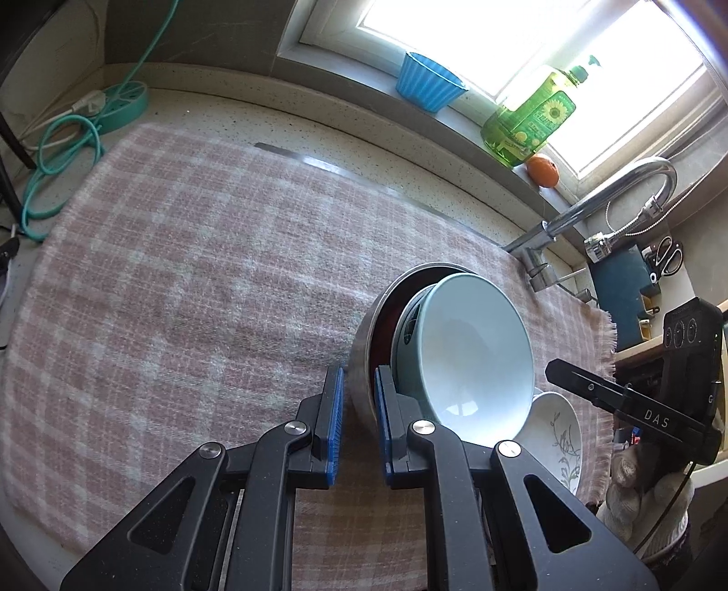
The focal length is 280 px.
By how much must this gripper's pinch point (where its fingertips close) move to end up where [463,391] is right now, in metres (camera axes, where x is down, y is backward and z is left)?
(0.013, -0.005, -0.056)

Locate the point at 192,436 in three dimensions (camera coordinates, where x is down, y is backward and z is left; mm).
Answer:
(90, -148, 112)

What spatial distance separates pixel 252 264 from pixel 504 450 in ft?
0.67

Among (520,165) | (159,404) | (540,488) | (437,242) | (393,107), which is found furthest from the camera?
(520,165)

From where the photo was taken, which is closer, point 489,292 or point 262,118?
point 489,292

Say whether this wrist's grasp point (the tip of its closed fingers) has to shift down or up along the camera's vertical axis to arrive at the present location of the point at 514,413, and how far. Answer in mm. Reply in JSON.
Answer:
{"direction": "down", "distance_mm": 32}

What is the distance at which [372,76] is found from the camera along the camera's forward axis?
336 millimetres

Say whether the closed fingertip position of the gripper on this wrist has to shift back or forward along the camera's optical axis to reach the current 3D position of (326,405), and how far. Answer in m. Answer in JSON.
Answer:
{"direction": "back", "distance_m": 0.038}

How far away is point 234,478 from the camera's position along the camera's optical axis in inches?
2.45

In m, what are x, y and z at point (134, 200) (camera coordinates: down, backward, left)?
(-0.092, -0.178, 0.201)

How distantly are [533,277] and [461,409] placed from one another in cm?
31.6

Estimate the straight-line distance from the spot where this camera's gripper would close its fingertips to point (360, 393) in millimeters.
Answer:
15

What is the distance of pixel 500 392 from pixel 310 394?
130mm

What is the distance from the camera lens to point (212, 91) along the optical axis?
295 mm

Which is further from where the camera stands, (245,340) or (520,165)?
(520,165)

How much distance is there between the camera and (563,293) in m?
0.43

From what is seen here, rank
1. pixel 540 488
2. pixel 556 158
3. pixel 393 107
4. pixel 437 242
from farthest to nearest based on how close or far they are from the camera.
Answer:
pixel 556 158, pixel 393 107, pixel 437 242, pixel 540 488

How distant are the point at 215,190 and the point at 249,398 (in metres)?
0.18

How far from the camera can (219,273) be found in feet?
0.64

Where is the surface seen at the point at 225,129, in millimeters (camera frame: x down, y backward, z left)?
(-230, -288, 177)

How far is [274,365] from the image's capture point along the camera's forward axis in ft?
0.63

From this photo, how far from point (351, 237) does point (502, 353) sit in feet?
0.56

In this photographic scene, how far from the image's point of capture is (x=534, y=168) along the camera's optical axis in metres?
0.42

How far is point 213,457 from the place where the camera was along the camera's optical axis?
63 mm

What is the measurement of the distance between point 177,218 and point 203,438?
17.4 centimetres

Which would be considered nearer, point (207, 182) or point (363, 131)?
point (207, 182)

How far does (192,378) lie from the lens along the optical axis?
16.3cm
